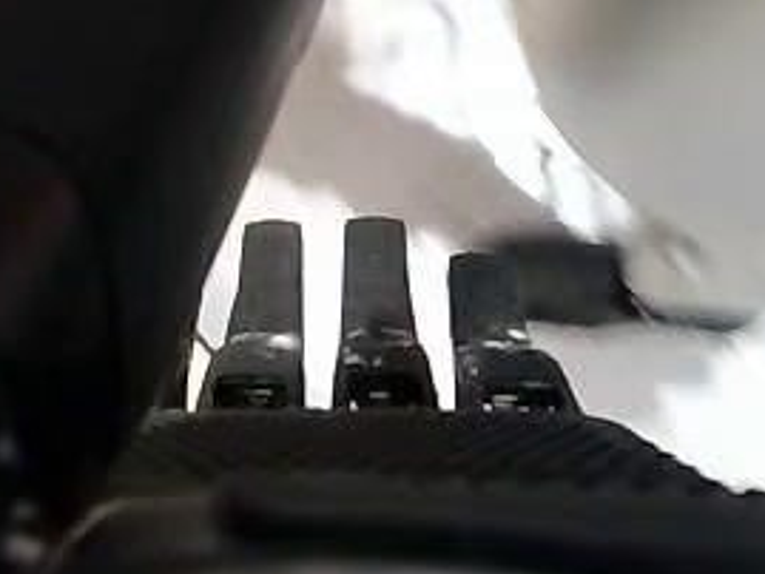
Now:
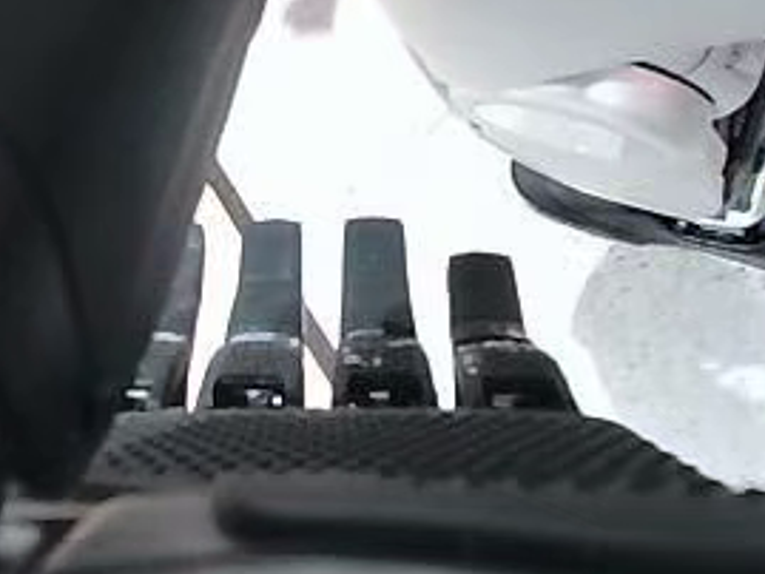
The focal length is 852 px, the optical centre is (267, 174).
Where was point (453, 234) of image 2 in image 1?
hidden
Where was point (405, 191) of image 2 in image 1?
hidden
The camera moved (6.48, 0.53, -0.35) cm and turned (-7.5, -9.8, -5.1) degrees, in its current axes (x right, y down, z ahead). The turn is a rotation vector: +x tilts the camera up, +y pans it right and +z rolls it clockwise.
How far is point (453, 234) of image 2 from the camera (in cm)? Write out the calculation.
Match in image 1: hidden, so can't triangulate
Estimated depth ≈ 58.5 cm
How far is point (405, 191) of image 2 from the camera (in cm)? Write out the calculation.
Match in image 1: hidden, so can't triangulate
Estimated depth ≈ 60.0 cm
